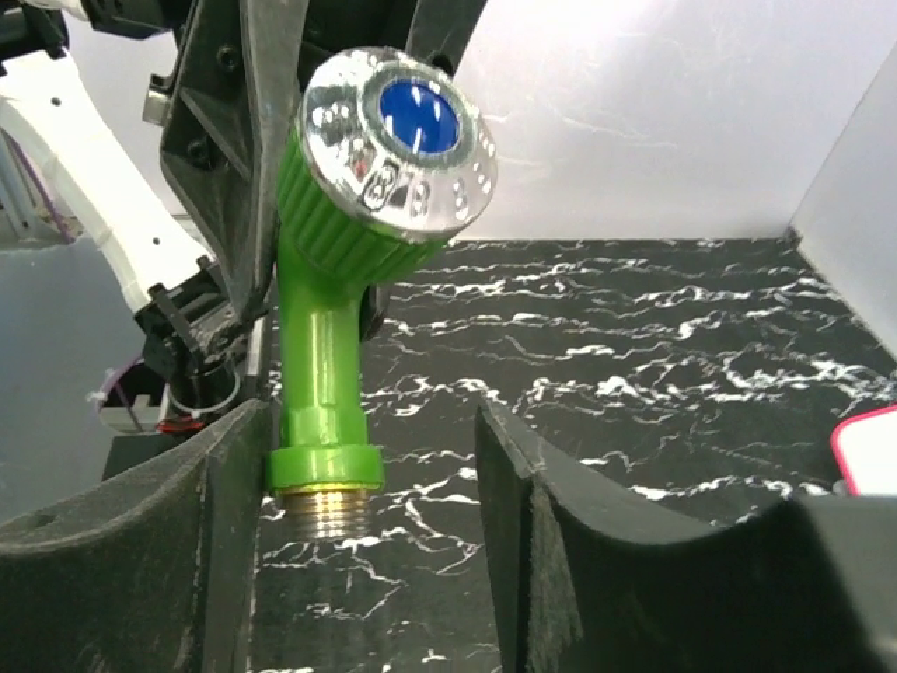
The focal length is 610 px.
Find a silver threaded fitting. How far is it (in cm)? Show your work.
Position in the image: (328, 515)
Opposite edges: (287, 517), (369, 513)
Apparent size = √((369 − 287)² + (517 − 513)²) = 82 px
True size ≈ 1.8 cm
Depth = focal length × true size / apparent size = 610 × 1.8 / 82 = 13.4 cm
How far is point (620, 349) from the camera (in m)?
0.67
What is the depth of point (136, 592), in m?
0.07
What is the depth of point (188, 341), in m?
0.47
